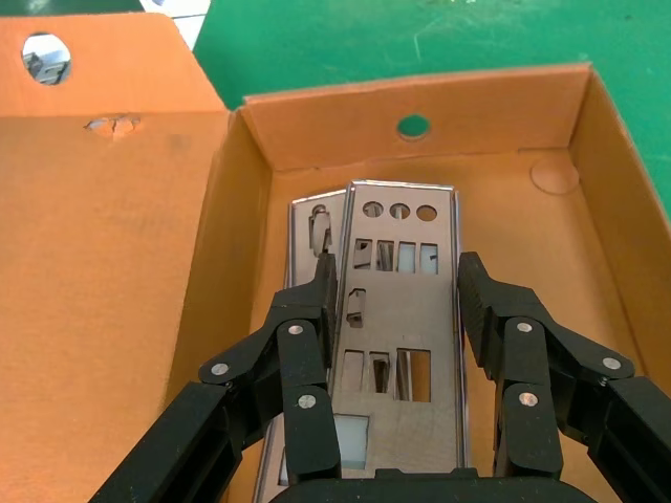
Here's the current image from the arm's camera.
sensor-to-pixel [66, 294] distance (mm): 180
pixel [386, 31] observed depth (mm): 333
straight-line distance pixel [597, 162] to pixel [23, 48] (mm): 279
estimated depth of pixel [597, 162] (mm): 211
